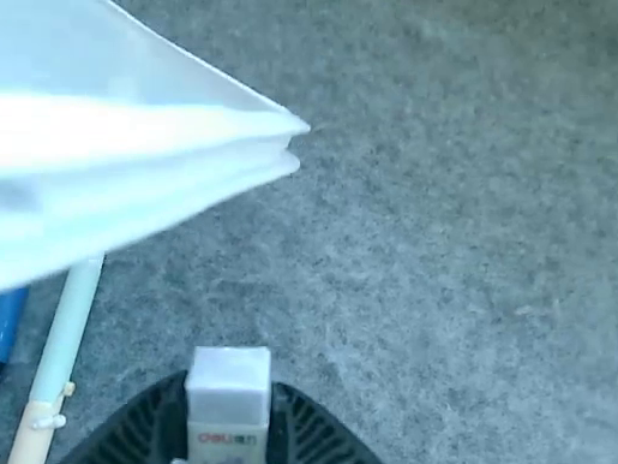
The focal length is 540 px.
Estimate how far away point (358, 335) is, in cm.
22.6
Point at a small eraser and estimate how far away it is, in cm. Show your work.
Pixel: (227, 447)
Edge pixels: (187, 462), (265, 462)
Apparent size = 265 - 187 = 78 px
True size ≈ 1.7 cm
Distance from the camera = focal length · true size / apparent size = 540 · 1.7 / 78 = 11.8 cm
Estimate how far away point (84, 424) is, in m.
0.205
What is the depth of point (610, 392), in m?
0.226
